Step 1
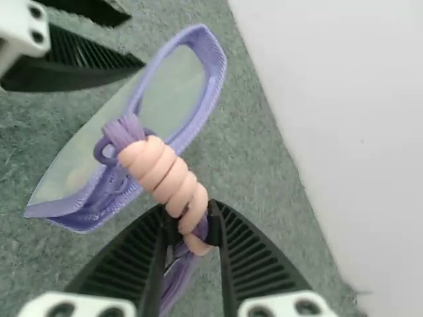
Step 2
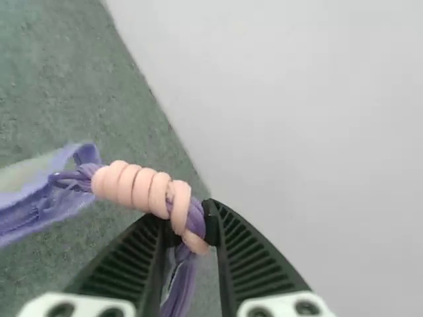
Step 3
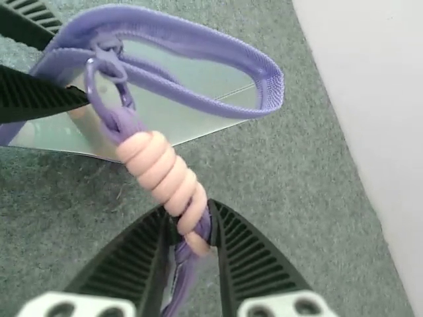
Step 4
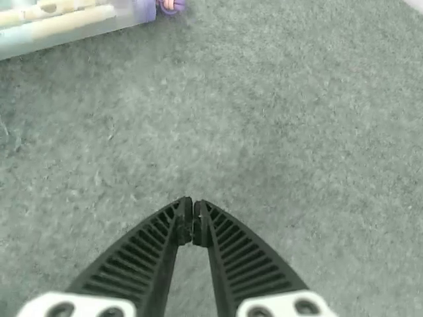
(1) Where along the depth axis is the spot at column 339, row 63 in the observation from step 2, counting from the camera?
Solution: 32.3 cm, roughly.
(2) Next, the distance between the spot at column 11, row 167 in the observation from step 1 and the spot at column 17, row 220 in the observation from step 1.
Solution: Best guess: 4.9 cm.
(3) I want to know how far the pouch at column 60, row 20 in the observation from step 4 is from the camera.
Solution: Maybe 26.8 cm.
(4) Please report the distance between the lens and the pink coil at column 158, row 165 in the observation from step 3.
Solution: 9.4 cm from the camera.
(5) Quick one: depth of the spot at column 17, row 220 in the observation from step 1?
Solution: Estimated at 28.0 cm.
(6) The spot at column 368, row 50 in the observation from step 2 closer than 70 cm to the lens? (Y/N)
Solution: Y
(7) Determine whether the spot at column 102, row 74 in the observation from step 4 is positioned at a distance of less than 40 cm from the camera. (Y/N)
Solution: Y
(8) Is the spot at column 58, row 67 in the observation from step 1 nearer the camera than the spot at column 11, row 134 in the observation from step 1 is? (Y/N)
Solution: Y
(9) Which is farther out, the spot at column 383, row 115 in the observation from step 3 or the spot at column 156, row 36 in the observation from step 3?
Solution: The spot at column 383, row 115 in the observation from step 3 is the more distant one.
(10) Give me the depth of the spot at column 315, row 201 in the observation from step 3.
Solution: 45.4 cm.
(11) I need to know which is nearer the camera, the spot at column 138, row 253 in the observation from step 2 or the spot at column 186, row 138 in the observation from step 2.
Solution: The spot at column 138, row 253 in the observation from step 2.
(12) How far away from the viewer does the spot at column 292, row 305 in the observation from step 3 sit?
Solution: Approximately 7.3 cm.
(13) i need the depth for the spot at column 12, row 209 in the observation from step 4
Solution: Maybe 25.4 cm.
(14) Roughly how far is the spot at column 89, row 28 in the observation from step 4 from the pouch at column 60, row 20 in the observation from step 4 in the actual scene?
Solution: Just about 2.6 cm.
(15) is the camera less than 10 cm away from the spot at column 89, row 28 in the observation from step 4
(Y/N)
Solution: N
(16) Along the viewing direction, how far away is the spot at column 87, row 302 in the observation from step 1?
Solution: 6.8 cm from the camera.
